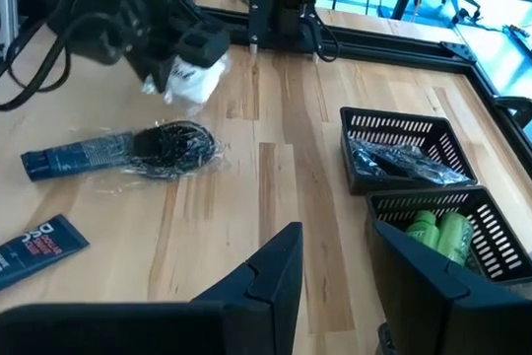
left or right to line up w/ the dark blue flat tube seen at (77, 159)?
Left.
How much farther forward along the gripper's axis is the dark blue flat tube seen at (77, 159) than the fingertips? Roughly is fine. Spell it out.
Twenty-one centimetres.
